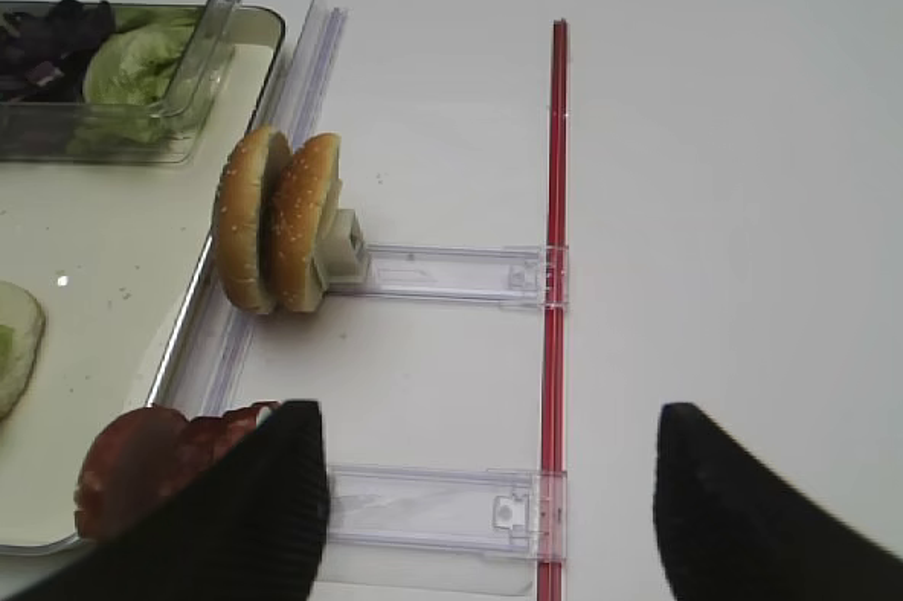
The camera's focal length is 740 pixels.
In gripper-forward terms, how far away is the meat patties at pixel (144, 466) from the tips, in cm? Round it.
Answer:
14 cm
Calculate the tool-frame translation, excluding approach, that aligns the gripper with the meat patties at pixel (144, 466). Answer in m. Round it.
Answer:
Left 0.13 m and down 0.10 m
